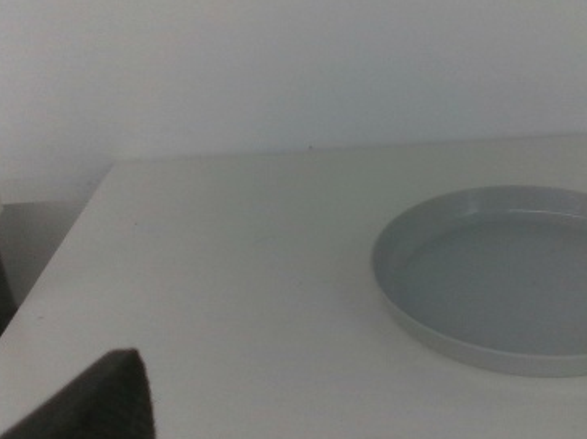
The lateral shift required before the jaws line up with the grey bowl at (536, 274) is 107 millimeters to the right.
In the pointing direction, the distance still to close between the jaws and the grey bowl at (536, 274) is 300 millimeters.
